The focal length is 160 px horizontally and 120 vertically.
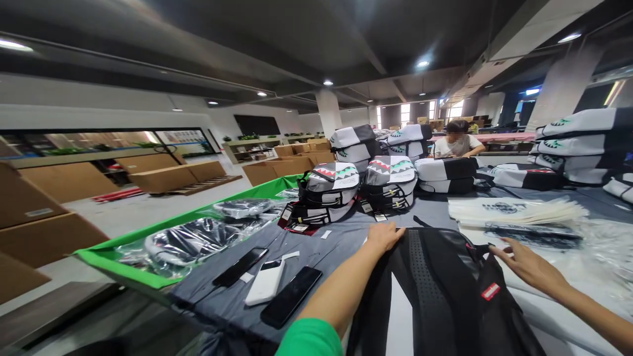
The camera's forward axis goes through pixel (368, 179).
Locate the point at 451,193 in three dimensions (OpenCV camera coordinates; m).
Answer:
(0.570, 0.129, 1.066)

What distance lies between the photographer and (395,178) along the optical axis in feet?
3.101

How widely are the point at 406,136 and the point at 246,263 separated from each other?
1265mm

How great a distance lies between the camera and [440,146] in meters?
1.892

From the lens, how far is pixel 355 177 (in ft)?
3.102

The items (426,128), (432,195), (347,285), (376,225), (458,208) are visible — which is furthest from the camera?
(426,128)

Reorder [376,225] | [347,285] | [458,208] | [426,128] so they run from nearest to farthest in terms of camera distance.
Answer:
[347,285]
[376,225]
[458,208]
[426,128]

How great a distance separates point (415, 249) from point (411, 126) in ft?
3.686

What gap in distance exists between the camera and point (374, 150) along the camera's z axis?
1254 millimetres

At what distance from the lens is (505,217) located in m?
0.726

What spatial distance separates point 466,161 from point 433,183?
0.828 feet

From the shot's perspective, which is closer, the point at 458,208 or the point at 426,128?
the point at 458,208

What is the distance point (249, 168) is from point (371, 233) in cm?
290.4

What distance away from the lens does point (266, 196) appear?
6.865 ft

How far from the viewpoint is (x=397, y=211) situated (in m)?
0.863

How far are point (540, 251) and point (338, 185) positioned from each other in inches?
34.90

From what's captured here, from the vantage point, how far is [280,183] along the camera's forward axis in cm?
258.8

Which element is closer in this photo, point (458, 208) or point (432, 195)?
point (458, 208)

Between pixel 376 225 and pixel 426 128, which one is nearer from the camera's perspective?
pixel 376 225

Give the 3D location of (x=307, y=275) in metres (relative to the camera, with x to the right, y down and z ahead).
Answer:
(-0.198, 0.418, 0.506)

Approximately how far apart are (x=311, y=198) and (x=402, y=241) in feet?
1.728

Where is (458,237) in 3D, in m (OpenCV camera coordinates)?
(0.275, 0.237, 0.471)

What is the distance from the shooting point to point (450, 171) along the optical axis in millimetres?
906
